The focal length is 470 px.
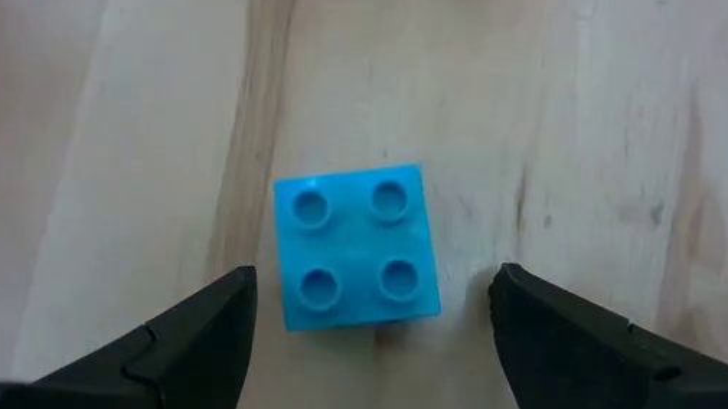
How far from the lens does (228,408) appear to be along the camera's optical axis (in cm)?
8.5

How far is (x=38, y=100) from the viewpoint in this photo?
12.1cm

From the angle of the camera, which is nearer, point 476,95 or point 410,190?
point 410,190

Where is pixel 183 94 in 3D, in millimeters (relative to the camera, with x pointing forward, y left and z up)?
(122, 49, 30)

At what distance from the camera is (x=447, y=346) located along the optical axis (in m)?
0.11

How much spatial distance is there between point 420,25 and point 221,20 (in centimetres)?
5.5

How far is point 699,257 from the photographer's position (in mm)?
116

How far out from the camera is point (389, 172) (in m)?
0.10

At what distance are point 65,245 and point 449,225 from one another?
9.7cm

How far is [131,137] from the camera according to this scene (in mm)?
119

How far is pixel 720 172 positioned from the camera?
12.1 cm

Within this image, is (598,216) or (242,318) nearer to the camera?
(242,318)

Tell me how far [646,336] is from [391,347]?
54 mm

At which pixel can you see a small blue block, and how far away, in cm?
(356,267), 9.4 cm

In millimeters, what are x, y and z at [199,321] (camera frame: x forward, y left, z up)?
(75, 27, -19)

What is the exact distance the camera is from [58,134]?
119 millimetres

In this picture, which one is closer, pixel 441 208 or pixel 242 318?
pixel 242 318

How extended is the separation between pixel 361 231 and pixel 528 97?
0.06 metres
